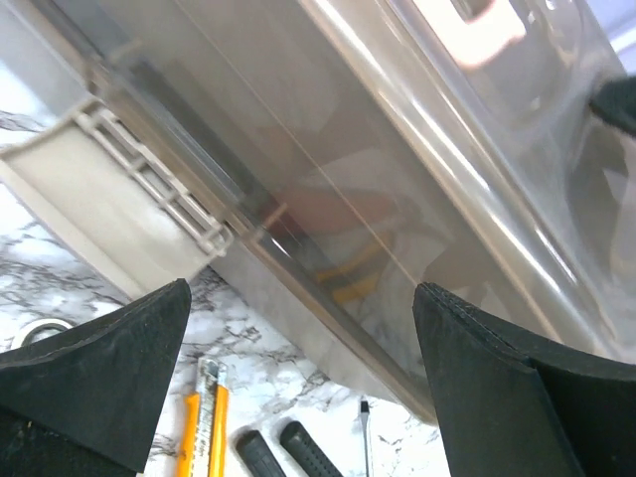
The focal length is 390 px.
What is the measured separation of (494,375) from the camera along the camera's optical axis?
8.3 centimetres

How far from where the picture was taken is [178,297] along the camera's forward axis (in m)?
0.136

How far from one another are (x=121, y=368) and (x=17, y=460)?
32 mm

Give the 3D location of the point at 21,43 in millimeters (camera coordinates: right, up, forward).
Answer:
(-192, 129, 248)

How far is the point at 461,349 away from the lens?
0.101 meters

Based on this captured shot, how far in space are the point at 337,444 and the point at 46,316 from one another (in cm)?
22.6

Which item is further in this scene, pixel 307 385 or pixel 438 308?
pixel 307 385

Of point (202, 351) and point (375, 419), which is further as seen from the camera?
point (375, 419)

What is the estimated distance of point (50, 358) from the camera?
77mm

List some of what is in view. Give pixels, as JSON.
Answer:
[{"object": "beige latch", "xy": [109, 189]}]

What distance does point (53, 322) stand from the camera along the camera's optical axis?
8.88 inches

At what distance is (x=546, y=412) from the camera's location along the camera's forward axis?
0.064 metres

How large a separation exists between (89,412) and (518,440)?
0.088m

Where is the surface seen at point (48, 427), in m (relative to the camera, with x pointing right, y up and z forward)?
(-0.050, -0.034, 0.070)

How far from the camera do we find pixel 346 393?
32.4 centimetres

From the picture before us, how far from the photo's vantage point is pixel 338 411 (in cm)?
31.5

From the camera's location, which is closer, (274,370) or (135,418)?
(135,418)
